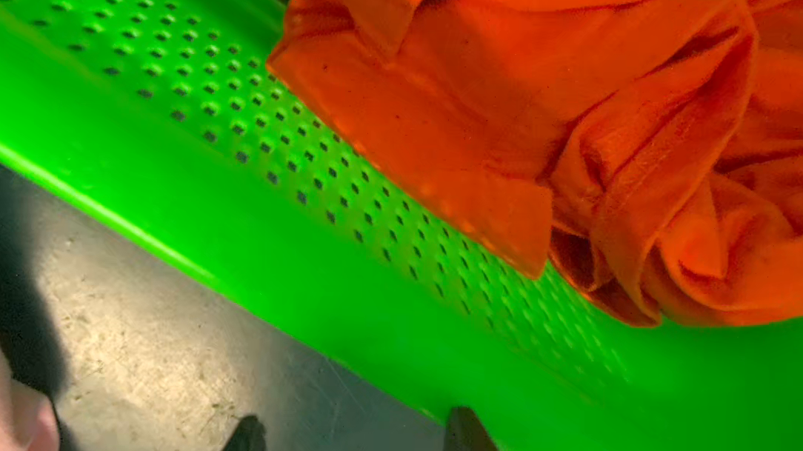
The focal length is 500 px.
fingertips to the orange t-shirt at (592,15)	11.9 centimeters
